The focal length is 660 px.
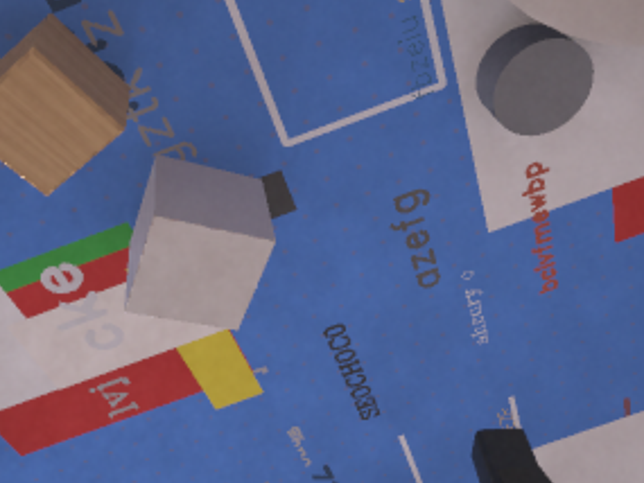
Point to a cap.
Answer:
[534, 80]

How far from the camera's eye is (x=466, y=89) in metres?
0.260

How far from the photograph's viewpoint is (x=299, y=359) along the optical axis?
1.086 feet

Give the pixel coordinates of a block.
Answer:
(197,244)

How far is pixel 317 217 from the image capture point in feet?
0.926

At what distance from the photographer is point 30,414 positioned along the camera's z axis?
1.043 ft

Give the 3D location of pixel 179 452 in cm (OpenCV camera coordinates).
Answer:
(-7.6, 11.2, 35.5)

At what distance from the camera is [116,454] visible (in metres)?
0.347

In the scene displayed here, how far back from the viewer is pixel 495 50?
9.69 inches

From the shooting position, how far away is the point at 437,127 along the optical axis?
10.53 inches

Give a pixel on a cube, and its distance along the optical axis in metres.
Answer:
(46, 107), 0.194 metres

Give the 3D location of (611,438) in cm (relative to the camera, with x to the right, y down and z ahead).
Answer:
(17.8, 12.1, 42.4)

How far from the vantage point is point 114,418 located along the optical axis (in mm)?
331
